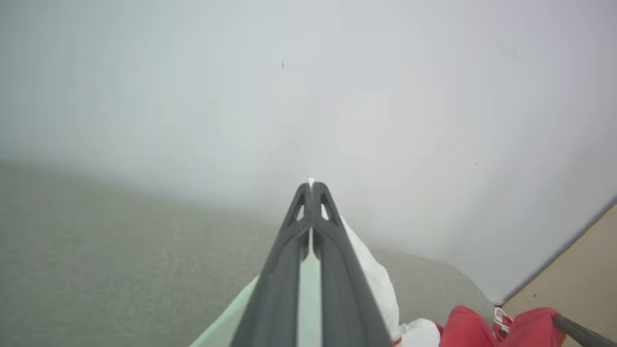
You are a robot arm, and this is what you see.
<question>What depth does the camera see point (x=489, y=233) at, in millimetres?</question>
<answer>810 millimetres</answer>
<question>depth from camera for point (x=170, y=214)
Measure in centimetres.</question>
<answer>32.9 centimetres</answer>
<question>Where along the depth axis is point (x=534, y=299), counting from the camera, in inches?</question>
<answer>39.3 inches</answer>
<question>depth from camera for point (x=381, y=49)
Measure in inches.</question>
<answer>17.5 inches</answer>
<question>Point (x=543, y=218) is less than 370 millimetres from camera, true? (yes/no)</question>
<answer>no</answer>
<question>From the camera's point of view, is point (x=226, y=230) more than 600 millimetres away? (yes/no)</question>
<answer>no</answer>
